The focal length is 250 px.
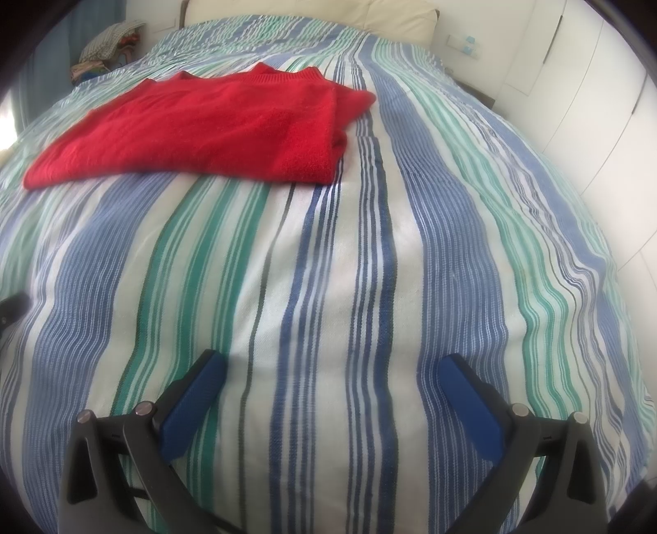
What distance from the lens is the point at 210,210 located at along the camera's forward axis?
11.7 centimetres

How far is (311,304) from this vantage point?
0.098 metres

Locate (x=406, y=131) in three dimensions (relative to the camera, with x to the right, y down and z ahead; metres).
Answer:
(0.076, -0.153, 0.217)

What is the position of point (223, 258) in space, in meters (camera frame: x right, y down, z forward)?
(-0.047, -0.010, 0.103)

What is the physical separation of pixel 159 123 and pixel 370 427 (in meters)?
0.236

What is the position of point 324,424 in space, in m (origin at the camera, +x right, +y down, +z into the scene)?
(-0.002, 0.048, 0.077)

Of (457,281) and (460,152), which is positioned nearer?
(457,281)

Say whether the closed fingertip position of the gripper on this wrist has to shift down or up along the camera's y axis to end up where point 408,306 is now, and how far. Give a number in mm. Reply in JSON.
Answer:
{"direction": "up", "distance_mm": 26}

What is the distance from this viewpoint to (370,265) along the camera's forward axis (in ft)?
0.368

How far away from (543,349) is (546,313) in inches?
1.10

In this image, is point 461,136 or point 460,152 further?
point 461,136

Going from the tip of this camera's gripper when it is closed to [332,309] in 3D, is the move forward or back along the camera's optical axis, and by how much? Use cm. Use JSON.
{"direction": "back", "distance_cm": 3.2}

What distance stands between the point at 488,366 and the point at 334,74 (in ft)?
1.357

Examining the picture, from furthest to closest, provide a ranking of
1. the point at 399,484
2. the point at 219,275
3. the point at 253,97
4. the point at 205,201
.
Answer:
the point at 253,97
the point at 205,201
the point at 219,275
the point at 399,484

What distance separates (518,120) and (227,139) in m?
1.808

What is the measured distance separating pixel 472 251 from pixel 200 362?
0.481 ft

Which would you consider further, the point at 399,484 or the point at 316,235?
the point at 316,235

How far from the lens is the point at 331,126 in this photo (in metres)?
0.154

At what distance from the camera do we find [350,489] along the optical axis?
6.6 centimetres

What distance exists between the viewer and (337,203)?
0.131 meters

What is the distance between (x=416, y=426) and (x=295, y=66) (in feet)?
1.588

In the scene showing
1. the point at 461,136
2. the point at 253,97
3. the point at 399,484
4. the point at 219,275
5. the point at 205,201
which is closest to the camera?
the point at 399,484

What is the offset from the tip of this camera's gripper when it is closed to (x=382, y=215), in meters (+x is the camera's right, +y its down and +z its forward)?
(0.027, -0.073, 0.004)

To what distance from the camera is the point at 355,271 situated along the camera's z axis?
0.109 meters

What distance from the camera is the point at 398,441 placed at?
0.076 m

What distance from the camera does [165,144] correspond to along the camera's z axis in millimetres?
127

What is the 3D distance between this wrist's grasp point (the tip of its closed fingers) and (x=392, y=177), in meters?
0.118
